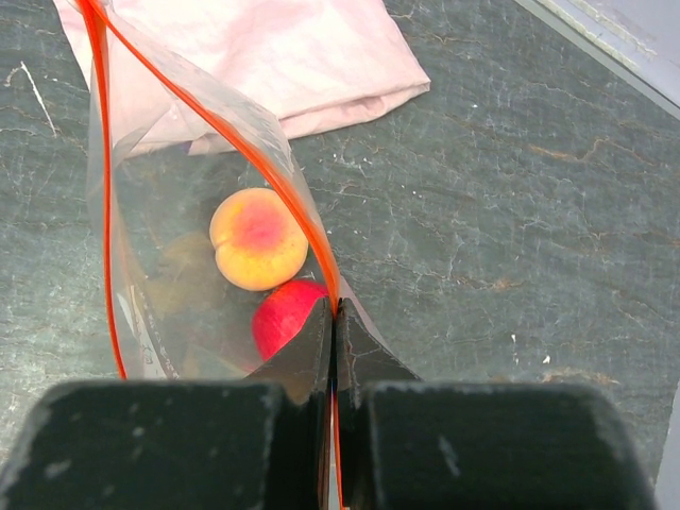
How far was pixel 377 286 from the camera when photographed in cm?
40.0

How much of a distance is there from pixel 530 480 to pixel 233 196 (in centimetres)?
33.7

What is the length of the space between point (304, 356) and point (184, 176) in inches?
12.36

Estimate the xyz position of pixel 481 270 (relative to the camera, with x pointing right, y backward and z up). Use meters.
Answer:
(0.149, -0.435, -0.015)

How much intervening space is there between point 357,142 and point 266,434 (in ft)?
1.322

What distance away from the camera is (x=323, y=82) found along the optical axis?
384 mm

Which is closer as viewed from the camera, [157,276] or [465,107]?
[157,276]

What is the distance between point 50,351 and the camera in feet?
1.046

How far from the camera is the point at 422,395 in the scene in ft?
0.110

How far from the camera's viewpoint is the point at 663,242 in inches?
20.18

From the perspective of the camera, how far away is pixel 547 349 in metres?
0.444

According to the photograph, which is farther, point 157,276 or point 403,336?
point 403,336

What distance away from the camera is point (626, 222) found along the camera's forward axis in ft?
1.640

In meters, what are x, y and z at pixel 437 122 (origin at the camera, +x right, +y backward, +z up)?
(0.104, -0.444, 0.143)

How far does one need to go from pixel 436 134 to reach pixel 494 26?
0.168 metres

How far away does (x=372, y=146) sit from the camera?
0.419 meters

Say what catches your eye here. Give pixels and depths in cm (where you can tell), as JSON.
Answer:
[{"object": "zip-top bag", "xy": [160, 203], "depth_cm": 35.8}, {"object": "zipper", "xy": [214, 118]}, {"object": "peach", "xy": [257, 239], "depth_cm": 32.6}, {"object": "pink cloth", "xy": [267, 54], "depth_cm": 37.0}, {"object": "red fruit", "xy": [278, 320], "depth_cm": 32.0}]

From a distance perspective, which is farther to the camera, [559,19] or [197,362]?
[559,19]
